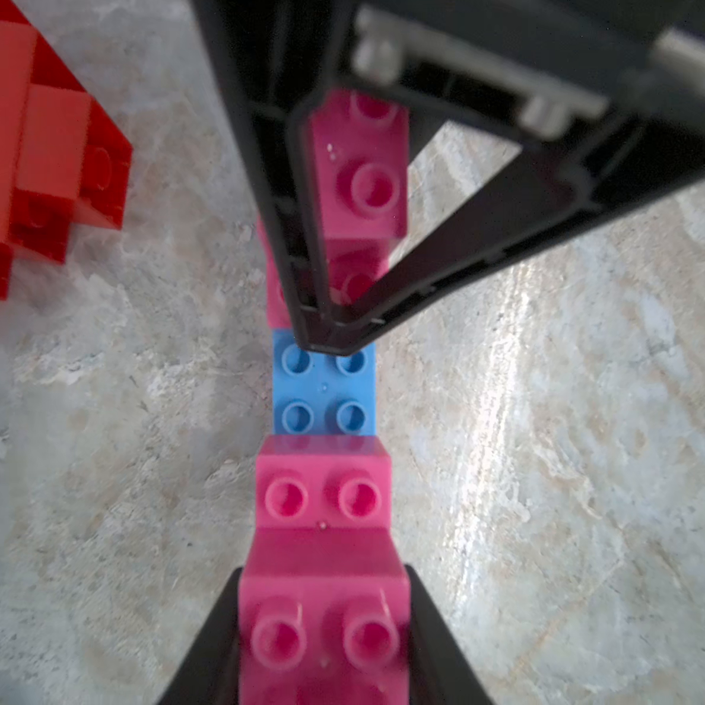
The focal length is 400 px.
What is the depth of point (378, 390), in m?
0.160
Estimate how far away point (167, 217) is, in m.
0.156
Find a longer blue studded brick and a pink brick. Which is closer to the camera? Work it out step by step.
Longer blue studded brick: pixel (321, 387), depth ≈ 11.8 cm
Pink brick: pixel (326, 587), depth ≈ 7.4 cm
Compare the depths: 7.4 < 11.8
Answer: pink brick
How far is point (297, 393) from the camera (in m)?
0.118
